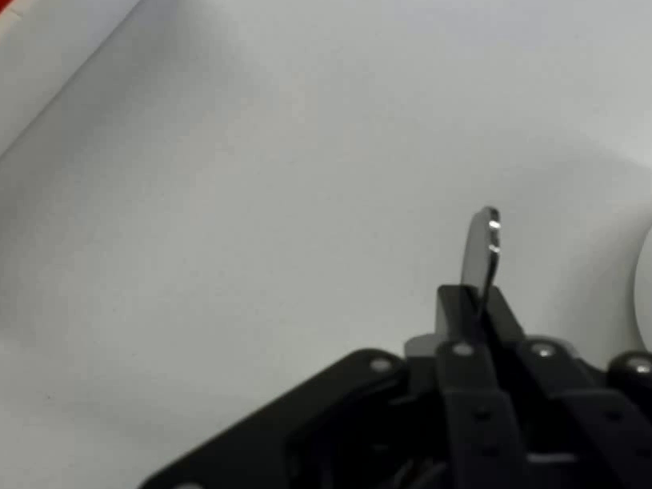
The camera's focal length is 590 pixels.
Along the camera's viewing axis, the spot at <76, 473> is 0.23 m out.
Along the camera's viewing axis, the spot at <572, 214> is 0.27 m out.
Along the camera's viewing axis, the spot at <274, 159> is 0.25 m out.
